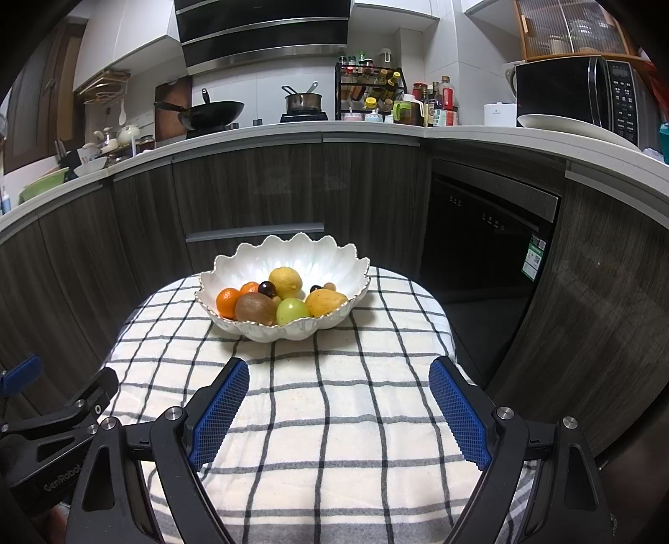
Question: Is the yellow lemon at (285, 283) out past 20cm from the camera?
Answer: yes

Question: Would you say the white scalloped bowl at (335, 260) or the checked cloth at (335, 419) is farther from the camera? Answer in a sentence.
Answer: Looking at the white scalloped bowl at (335, 260) and the checked cloth at (335, 419), the one further back is the white scalloped bowl.

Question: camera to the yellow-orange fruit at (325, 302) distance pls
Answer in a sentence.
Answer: From the viewpoint of this photo, the yellow-orange fruit at (325, 302) is 36.1cm away.

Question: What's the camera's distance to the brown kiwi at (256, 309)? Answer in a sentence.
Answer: The brown kiwi at (256, 309) appears at a camera distance of 34.9cm.

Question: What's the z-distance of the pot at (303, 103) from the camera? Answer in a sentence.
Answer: The camera is separated from the pot at (303, 103) by 90.3cm.

